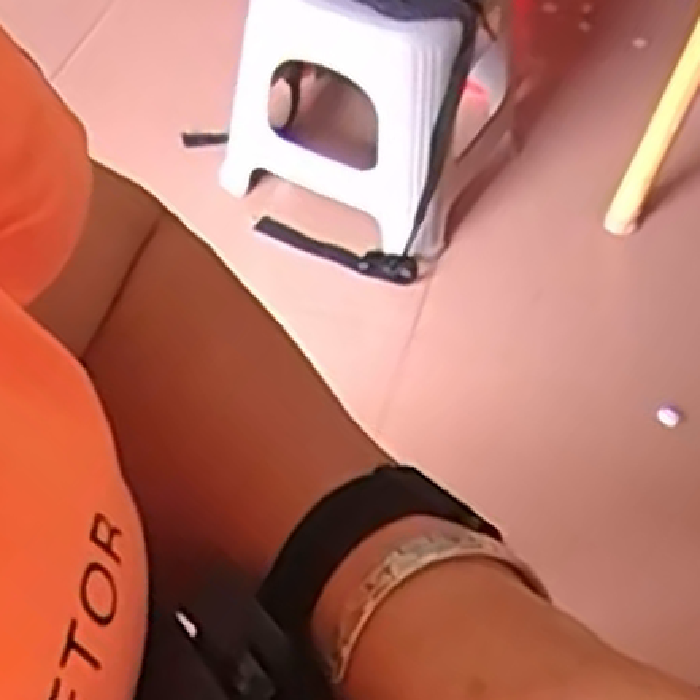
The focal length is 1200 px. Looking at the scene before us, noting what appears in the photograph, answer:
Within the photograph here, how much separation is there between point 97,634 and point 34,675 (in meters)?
0.018

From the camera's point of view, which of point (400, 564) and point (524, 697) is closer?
point (524, 697)

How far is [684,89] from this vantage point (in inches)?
57.72

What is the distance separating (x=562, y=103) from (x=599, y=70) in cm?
7.9

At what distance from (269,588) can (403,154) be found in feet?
3.760

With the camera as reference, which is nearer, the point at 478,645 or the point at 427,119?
the point at 478,645

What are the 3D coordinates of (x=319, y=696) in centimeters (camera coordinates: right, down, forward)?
(-0.6, 7.3, 25.9)

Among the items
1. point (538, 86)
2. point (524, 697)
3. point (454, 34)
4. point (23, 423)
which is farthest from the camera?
point (538, 86)

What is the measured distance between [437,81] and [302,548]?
3.631 ft

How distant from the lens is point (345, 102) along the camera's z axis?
5.392ft

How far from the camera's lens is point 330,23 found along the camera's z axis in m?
1.322

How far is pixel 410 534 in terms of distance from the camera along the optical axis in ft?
0.862

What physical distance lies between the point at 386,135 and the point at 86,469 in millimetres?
1152

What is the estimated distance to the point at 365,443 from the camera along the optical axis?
324mm

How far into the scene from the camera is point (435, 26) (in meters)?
1.264

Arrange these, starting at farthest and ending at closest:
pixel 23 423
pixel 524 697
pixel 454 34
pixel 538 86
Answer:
1. pixel 538 86
2. pixel 454 34
3. pixel 23 423
4. pixel 524 697

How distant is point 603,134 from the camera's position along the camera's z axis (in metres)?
1.773

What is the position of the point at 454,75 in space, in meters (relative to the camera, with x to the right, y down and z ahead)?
(0.118, -0.308, 1.334)

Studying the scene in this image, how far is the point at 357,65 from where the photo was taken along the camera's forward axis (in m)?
1.322

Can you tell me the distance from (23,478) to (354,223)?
1.249m

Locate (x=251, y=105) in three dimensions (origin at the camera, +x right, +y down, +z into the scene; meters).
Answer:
(-0.120, -0.298, 1.449)

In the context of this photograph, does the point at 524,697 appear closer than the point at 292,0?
Yes

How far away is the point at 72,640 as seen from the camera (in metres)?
0.229
